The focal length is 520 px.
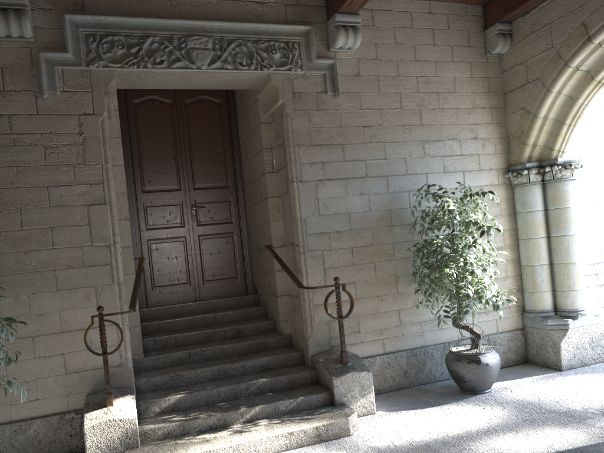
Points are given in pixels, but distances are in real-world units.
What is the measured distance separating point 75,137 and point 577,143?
4.32 m

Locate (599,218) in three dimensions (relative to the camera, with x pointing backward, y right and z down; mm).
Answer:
(-4949, 2818, -306)

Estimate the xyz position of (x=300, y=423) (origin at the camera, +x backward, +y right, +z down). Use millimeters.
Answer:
(-3280, -9, 1086)

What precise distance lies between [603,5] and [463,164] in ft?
4.80

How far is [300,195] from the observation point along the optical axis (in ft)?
13.0

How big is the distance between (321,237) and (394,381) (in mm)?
1301

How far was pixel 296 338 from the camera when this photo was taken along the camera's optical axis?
4.20 meters

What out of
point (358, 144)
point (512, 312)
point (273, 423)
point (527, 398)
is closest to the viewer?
point (273, 423)

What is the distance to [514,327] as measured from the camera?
15.1 feet

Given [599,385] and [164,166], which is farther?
[164,166]

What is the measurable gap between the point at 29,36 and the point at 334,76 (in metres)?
2.11

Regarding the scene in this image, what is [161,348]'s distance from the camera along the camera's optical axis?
4211 mm

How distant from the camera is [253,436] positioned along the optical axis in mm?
3141

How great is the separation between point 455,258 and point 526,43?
1.97m

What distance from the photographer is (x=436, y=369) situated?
4300mm

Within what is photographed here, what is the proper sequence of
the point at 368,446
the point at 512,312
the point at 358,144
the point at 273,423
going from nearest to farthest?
the point at 368,446 < the point at 273,423 < the point at 358,144 < the point at 512,312

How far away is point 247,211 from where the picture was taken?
499 centimetres

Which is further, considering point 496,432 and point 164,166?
point 164,166

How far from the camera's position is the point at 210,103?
496 centimetres

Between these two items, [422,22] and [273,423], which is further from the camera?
[422,22]

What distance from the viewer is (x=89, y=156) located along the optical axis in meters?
3.48

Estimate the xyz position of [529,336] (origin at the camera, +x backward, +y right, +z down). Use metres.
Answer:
(-4.55, 1.98, 0.75)

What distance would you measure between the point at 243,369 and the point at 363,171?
1787mm
